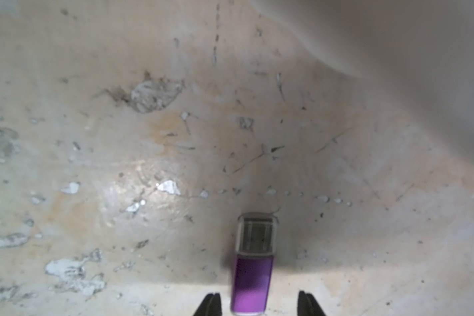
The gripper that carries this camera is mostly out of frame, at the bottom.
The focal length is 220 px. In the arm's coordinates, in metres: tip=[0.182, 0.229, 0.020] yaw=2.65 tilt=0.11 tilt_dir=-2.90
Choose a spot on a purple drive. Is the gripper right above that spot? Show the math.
Purple drive: pixel (257, 223)
Spot straight below the gripper: (251, 294)
Error right in the image ≈ 0.002 m
Error up in the image ≈ 0.035 m
Image right, in the arm's axes = (cos(yaw), sin(yaw)) = (cos(2.65), sin(2.65)) = (-0.882, 0.472)
Image up, in the arm's axes = (-sin(yaw), cos(yaw)) = (-0.472, -0.882)
Move = error right * image right + error up * image up = 0.002 * (-0.882, 0.472) + 0.035 * (-0.472, -0.882) = (-0.018, -0.030) m
New position = tip + move = (0.182, 0.229) + (-0.018, -0.030) = (0.164, 0.199) m
Distance to move = sqrt((-0.018)^2 + (-0.030)^2) = 0.035 m
Lined up (within 0.02 m)? 0.035 >= 0.02, so no
